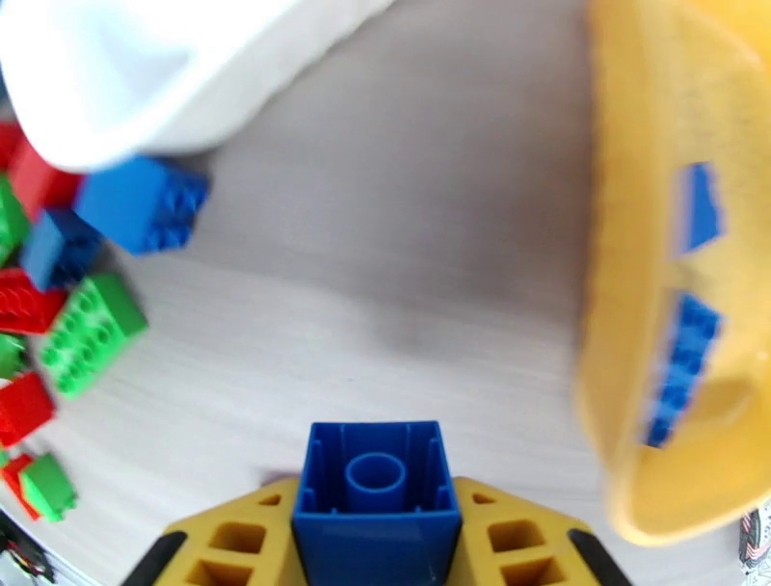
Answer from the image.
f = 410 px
Sweeping your eyes across the image from left to right, which do you reach first, the blue brick near (60,251) or the blue lego near (355,534)?
Answer:
the blue brick
When the blue brick near (60,251) is spotted after the blue lego near (355,534) during a straight side-to-side glance across the photo, toward which side, right or left, is the glance moving?
Answer:
left
If the left and right halves of the photo were swapped, would the part of the yellow tub near (680,66) end up in the left half?
Answer:
yes
Relative to the blue lego near (355,534), does the blue brick near (60,251) belong to the foreground or the background of the shot?
Answer:
the background
If paint floods the photo upward from the bottom, does the blue lego near (355,534) stay clear of it longer than the blue brick near (60,251)?
Answer:
no
